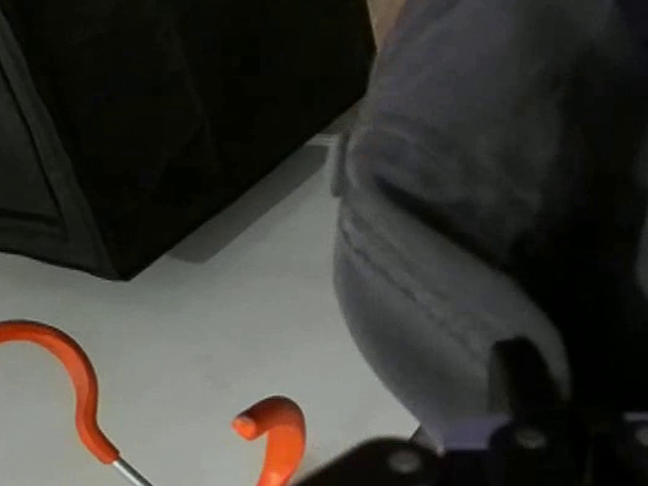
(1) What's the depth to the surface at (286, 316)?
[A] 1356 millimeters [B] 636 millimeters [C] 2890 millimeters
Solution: A
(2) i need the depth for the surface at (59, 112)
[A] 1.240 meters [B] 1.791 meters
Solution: A
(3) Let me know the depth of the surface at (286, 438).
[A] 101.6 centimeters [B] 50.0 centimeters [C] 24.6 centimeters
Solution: B
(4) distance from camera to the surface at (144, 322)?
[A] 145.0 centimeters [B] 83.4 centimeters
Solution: A
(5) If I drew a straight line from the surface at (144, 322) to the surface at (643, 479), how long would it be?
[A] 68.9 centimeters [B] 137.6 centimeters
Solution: B
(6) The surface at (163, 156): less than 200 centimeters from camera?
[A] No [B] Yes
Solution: B
